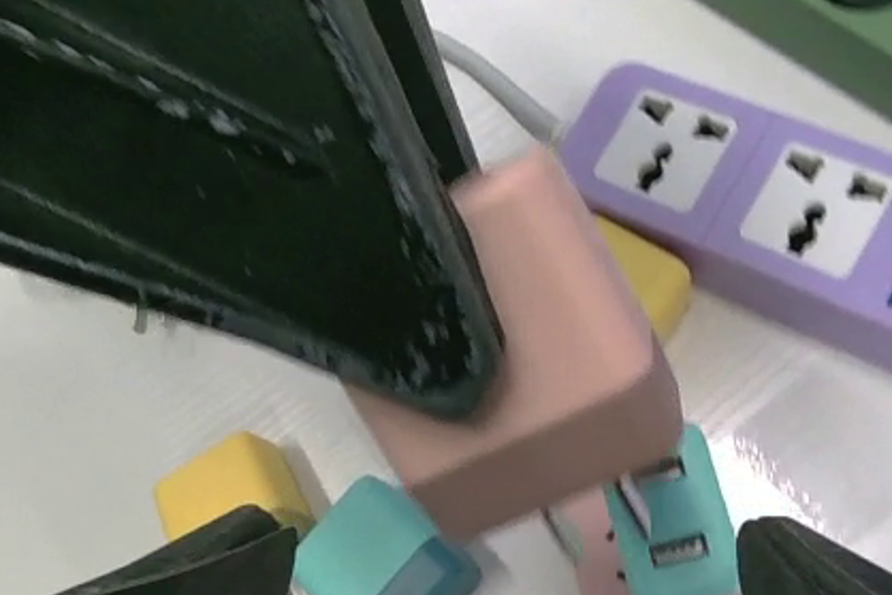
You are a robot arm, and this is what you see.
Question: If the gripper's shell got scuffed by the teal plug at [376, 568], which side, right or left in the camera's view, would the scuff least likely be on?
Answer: right

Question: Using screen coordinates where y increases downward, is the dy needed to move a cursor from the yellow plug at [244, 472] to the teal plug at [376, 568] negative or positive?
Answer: positive

